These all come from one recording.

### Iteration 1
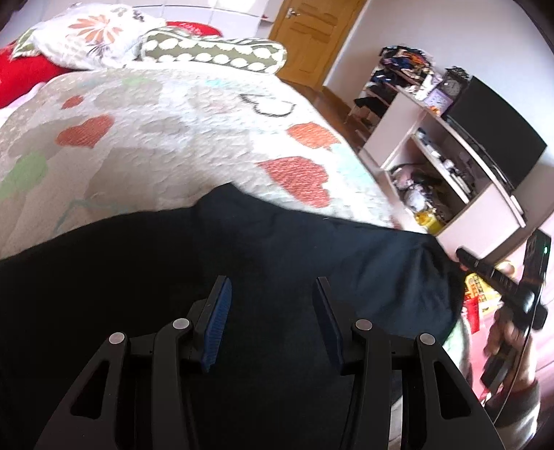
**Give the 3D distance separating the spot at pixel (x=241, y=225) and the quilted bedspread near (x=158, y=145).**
15.5 cm.


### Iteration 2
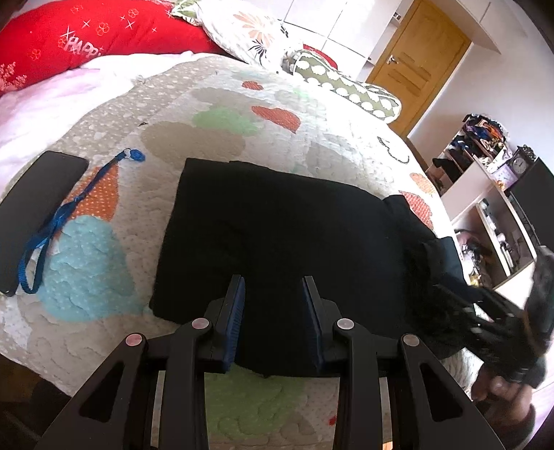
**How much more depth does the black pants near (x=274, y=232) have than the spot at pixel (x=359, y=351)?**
10.2 cm.

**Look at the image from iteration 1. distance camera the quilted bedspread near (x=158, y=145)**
22.7 cm.

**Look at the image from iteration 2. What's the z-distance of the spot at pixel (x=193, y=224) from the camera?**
14.5 cm.

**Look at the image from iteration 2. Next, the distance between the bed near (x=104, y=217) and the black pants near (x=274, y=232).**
14.3 cm.

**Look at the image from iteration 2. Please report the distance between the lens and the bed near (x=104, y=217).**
14.6 cm.

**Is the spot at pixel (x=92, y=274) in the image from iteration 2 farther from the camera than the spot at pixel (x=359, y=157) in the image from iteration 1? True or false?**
False.

